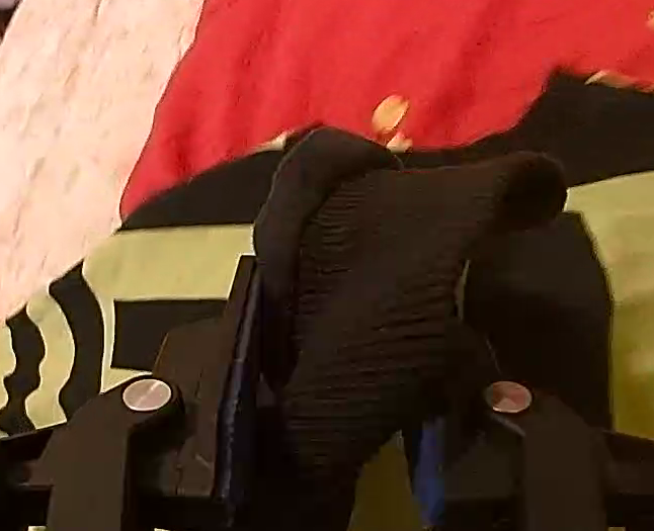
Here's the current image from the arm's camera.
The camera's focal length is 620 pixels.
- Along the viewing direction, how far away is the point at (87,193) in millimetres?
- 484mm.
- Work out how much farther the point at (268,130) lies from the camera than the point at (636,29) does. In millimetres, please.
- 114mm.
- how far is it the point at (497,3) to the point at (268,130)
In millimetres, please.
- 150mm.
